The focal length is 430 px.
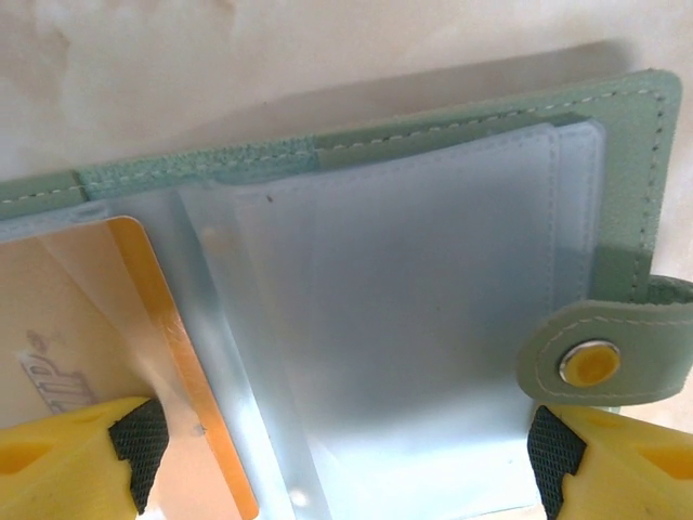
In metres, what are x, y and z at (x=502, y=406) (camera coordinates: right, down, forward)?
(0.037, 0.033, 0.096)

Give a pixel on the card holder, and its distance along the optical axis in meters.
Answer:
[433, 271], 0.080 meters

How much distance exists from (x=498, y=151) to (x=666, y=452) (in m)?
0.06

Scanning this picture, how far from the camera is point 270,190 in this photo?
0.07 meters

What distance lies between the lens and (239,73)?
0.227ft

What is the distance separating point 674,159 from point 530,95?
33 millimetres

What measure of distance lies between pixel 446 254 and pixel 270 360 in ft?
0.14

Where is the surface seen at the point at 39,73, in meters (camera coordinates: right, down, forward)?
(-0.048, -0.031, 0.068)

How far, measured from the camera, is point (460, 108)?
0.228ft

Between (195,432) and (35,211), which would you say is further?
(195,432)

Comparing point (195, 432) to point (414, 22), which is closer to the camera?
point (414, 22)

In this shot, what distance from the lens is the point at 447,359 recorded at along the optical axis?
8.9 cm

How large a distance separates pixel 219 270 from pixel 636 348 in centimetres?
7.7

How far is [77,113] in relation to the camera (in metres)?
0.07

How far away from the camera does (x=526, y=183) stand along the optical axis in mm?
73

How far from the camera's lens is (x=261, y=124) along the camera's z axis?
0.07m

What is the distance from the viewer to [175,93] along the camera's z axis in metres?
0.07
